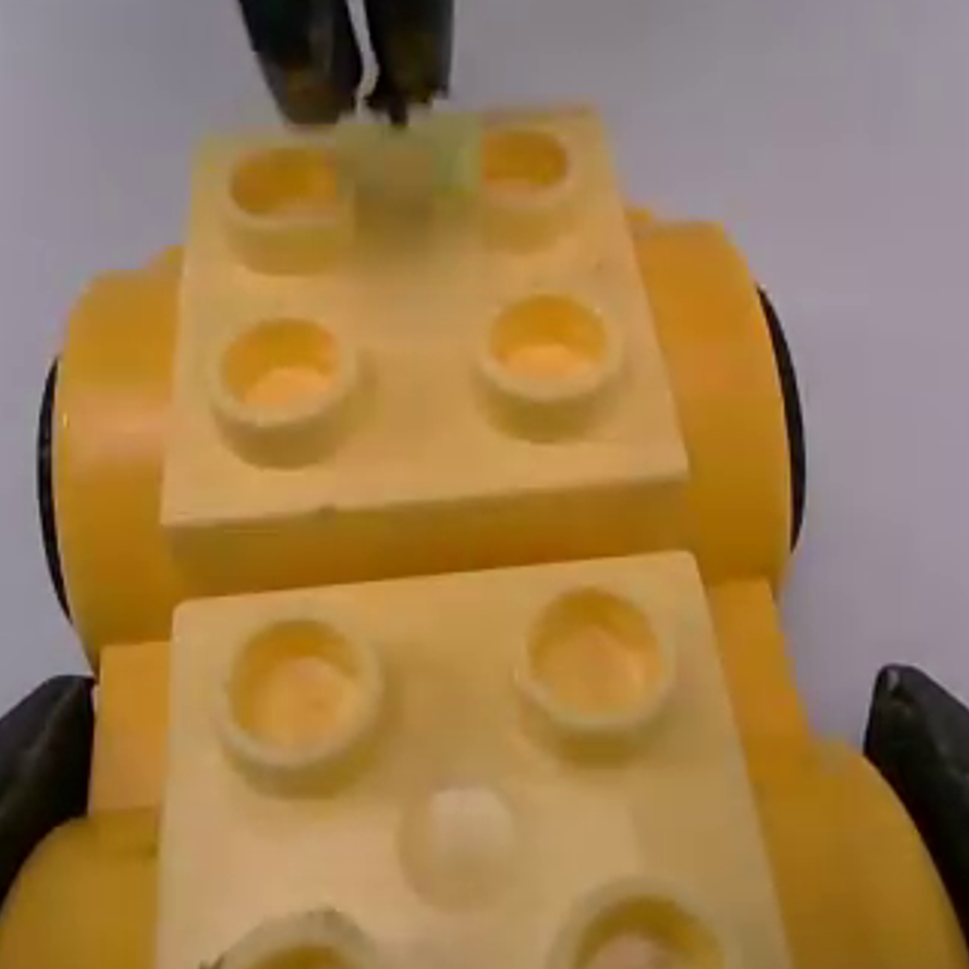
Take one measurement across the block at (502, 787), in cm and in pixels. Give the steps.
Real size ~ 3.4 cm
Opposite edges: (165, 787), (746, 787)
Size in the image = 746 - 165 = 581 px
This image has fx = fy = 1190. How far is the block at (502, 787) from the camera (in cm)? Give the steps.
Depth = focal length * real size / size in the image = 1190 * 3.4 / 581 = 7.0 cm
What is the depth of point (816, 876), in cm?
7.0
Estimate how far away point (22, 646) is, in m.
0.11
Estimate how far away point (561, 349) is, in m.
0.09
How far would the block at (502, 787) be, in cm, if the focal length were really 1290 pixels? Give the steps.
Depth = focal length * real size / size in the image = 1290 * 3.4 / 581 = 7.5 cm
